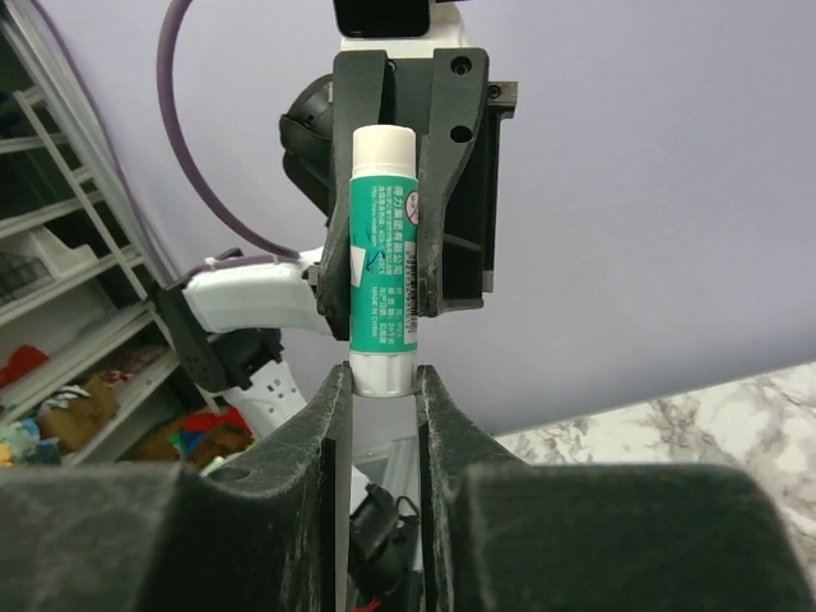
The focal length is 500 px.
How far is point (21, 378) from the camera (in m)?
2.133
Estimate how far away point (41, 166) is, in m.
2.388
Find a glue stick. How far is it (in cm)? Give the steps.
Position in the image: (384, 217)
Opposite edges: (383, 125), (383, 397)
Size in the image = 397 − 125 = 272 px
Real size ≈ 7.2 cm
Distance from the camera = focal length × real size / size in the image = 500 × 7.2 / 272 = 13.2 cm
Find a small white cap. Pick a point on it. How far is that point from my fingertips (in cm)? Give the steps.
Where the fingertips would meet: pixel (392, 375), depth ≈ 14.9 cm
Small white cap: pixel (384, 149), depth ≈ 13.1 cm
Forward = object depth − fingertip depth = 13.1 − 14.9 = -1.8 cm
Right of the fingertips ≈ -0.1 cm
Down from the fingertips ≈ -6.1 cm
Distance = √(forward² + right² + down²) = √((-1.8)² + (-0.1)² + (-6.1)²) = 6.4 cm
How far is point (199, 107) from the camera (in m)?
0.701
